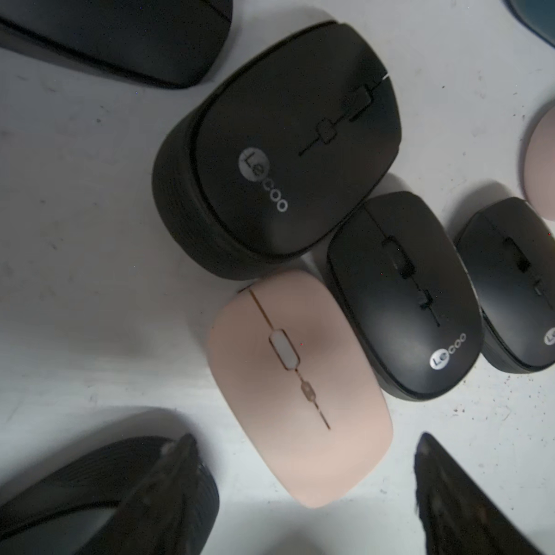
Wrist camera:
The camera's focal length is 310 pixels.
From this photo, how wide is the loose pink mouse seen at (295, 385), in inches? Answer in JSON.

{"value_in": 2.2}

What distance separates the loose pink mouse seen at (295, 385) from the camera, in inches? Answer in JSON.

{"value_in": 4.7}

